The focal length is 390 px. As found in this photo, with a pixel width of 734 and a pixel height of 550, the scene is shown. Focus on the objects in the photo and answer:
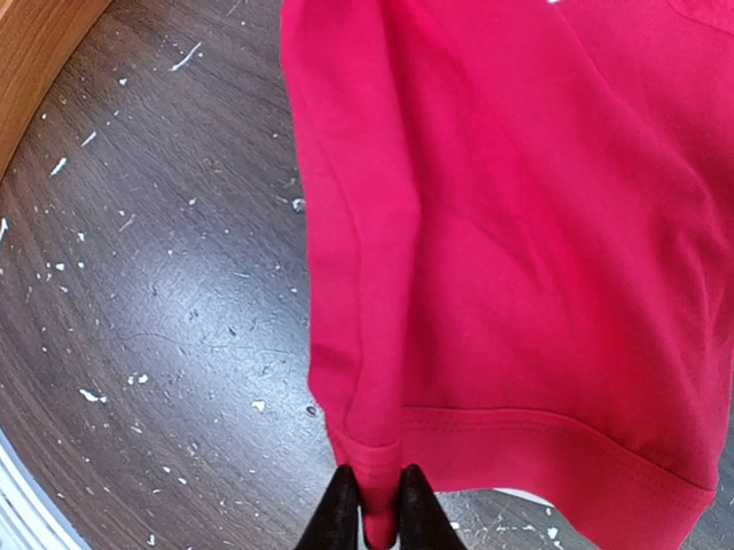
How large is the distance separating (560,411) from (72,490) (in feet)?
0.74

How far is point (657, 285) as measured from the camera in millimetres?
102

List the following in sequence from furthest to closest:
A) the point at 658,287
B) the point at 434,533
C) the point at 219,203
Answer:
the point at 219,203
the point at 658,287
the point at 434,533

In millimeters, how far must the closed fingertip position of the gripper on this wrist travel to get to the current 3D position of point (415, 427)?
24

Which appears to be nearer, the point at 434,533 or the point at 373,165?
the point at 434,533

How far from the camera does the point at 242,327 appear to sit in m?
0.13

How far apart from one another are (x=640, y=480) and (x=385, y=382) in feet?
0.34

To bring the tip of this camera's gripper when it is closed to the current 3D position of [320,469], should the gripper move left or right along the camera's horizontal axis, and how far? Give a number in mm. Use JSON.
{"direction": "left", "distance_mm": 20}

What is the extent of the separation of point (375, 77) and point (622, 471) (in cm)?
15.6

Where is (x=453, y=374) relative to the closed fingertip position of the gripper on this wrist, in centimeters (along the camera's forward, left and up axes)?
(2.0, -2.3, 2.4)

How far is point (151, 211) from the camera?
13.0 centimetres

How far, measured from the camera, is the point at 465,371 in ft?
0.36

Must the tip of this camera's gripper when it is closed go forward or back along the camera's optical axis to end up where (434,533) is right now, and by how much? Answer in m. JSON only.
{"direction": "back", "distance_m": 0.032}

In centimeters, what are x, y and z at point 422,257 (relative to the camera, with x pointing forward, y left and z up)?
(11.1, -1.4, 0.4)

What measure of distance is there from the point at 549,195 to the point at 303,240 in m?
0.08

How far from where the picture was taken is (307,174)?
11.7 centimetres

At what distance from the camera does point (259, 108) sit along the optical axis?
125 millimetres

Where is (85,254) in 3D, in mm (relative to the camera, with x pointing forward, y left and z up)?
(134, 121, 7)

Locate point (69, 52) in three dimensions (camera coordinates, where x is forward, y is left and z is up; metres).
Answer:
(0.133, 0.153, 0.111)

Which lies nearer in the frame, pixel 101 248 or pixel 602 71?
pixel 602 71

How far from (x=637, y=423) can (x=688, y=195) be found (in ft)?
0.26

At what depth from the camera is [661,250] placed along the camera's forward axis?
10.3 cm

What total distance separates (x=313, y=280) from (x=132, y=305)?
0.253ft

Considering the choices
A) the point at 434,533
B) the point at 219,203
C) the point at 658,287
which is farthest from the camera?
the point at 219,203

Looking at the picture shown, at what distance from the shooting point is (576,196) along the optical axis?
104 millimetres

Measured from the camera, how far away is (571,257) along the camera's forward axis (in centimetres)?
10.7

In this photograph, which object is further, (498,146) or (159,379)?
(159,379)
